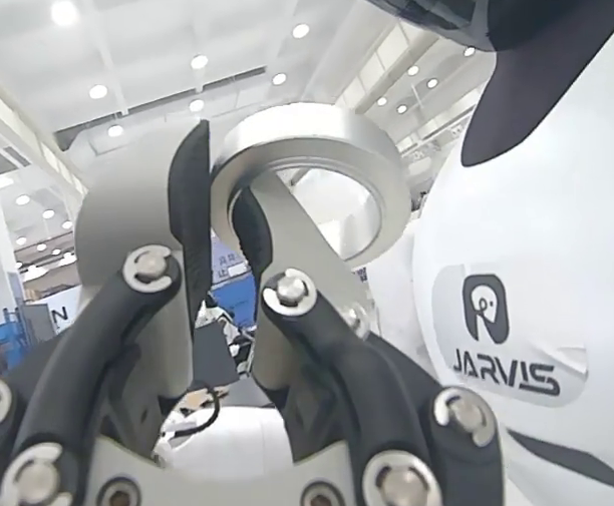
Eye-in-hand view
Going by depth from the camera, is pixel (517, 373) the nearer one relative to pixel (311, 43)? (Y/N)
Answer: Y.
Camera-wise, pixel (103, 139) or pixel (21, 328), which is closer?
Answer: Pixel (21, 328).
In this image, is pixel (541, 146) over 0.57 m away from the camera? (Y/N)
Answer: N.
